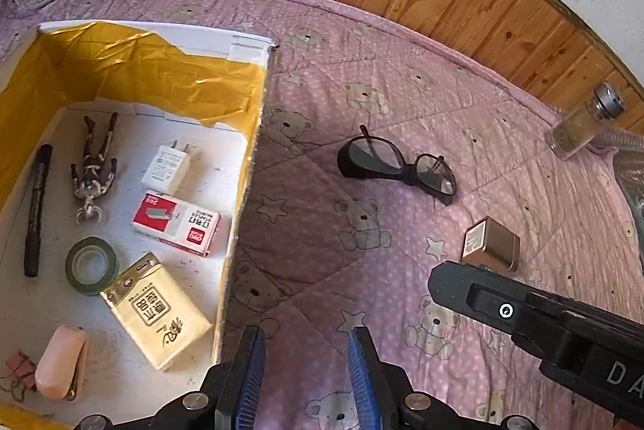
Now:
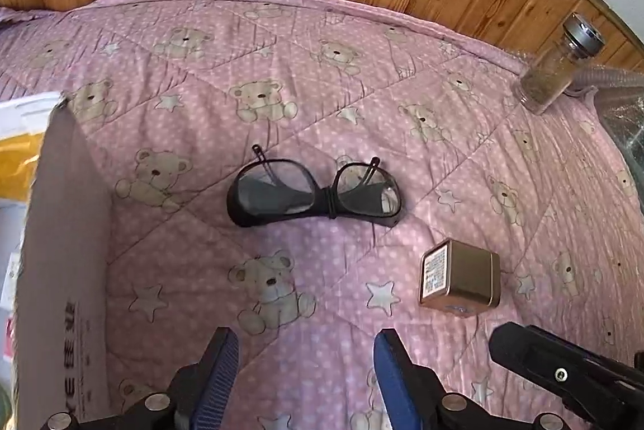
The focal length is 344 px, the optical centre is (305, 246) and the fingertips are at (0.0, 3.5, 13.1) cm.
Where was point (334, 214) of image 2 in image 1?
[413, 182]
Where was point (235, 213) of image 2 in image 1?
[344, 165]
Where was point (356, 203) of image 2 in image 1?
[427, 180]
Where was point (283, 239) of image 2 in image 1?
[374, 192]
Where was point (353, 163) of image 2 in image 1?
[427, 154]
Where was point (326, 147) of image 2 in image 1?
[407, 141]
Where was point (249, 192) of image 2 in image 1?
[356, 154]
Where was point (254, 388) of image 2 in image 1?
[343, 288]
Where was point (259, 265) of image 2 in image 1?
[356, 204]
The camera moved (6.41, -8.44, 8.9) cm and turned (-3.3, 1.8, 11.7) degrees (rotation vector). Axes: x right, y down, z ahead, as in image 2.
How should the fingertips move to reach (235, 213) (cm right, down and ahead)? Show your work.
Same point in image 1: (344, 165)
Lens distortion: small
Corrected for the turn = (344, 165) rotated by (3.3, -1.8, -11.7) degrees = (314, 139)
Disparity in x = 314 - 235 = 79 px
Pixels from centre = 314 - 305 = 9 px
Depth = (focal length · move right - pixels from centre · move ahead) / disparity = (344 · 6.41 - 9 · 8.9) / 79 = (2205.04 - 80.1) / 79 = 2124.94 / 79 = 26.9 cm
Right of the camera = (x - centre x) · depth / focal length = (235 - 305) · 26.9 / 344 = -5.5 cm
Down from the camera = (y - centre y) · depth / focal length = (213 - 246) · 26.9 / 344 = -2.6 cm
From the fingertips = (right, down, depth) - fingertips = (-5.5, -2.6, 26.9) - (0.0, 3.5, 13.1) = (-5.5, -6.1, 13.8) cm
Between the fingers? no
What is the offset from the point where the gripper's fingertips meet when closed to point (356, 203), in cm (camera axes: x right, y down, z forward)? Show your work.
Same point in image 1: (427, 180)
Lens distortion: too large to triangulate
Depth ≈ 27.5 cm
Right of the camera = (x - centre x) · depth / focal length = (356 - 305) · 27.5 / 344 = 4.1 cm
Down from the camera = (y - centre y) · depth / focal length = (203 - 246) · 27.5 / 344 = -3.4 cm
From the fingertips = (right, down, depth) - fingertips = (4.1, -3.4, 27.5) - (0.0, 3.5, 13.1) = (4.1, -6.9, 14.4) cm
Between the fingers? no
